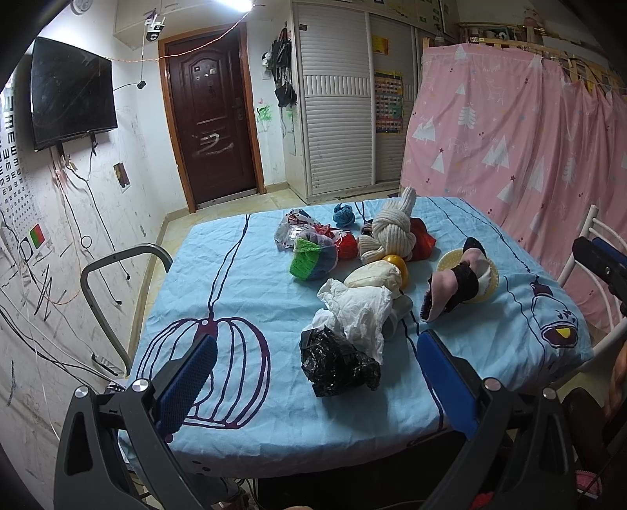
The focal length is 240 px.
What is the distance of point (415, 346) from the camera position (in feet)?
0.644

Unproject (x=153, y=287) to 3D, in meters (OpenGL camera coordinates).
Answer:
(-1.159, -0.148, -1.442)

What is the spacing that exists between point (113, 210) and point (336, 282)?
1.590 meters

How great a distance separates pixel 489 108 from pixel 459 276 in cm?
159.5

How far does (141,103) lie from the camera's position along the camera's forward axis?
1.474 metres

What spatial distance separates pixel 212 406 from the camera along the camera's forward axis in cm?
16.0

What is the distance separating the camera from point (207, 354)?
0.097 meters

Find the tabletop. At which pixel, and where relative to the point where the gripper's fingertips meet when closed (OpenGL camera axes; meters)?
[220,275], offset (-0.124, 0.024, -0.166)

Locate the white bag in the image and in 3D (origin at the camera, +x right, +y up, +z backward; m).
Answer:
(359, 310), at (0.034, -0.034, -0.183)

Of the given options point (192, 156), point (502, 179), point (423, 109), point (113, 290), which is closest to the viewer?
point (113, 290)

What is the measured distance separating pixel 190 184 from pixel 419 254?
2629 mm

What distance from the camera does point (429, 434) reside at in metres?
0.135

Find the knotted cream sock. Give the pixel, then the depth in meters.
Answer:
[392,234], 0.261 meters

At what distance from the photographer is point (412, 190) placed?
337 mm

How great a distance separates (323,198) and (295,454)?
7.535 ft

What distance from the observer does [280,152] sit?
7.963 feet

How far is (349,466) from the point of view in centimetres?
13.7

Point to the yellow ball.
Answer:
[396,264]

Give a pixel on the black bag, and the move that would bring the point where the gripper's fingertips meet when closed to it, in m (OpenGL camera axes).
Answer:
[337, 363], offset (0.014, -0.026, -0.014)

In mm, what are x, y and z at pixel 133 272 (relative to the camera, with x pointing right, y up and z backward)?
(-1191, -32, -1247)

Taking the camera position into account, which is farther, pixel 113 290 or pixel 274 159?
pixel 274 159
